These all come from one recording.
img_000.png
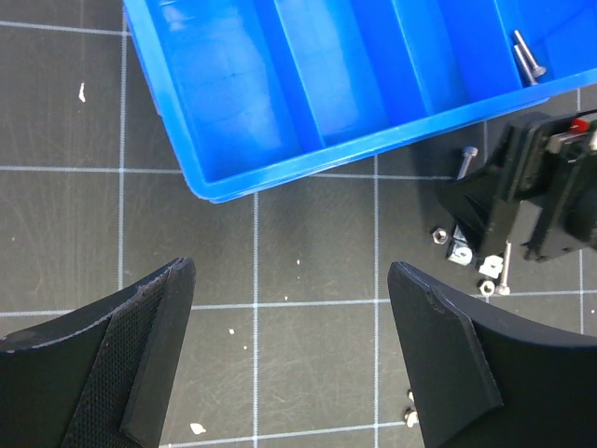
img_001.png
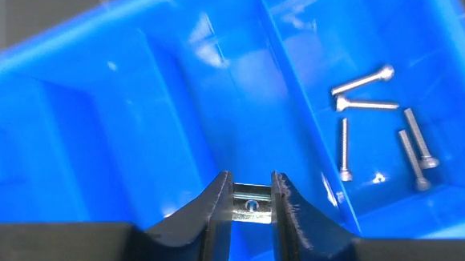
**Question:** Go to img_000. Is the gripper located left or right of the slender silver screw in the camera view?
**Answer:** left

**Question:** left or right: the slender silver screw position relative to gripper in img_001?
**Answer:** right

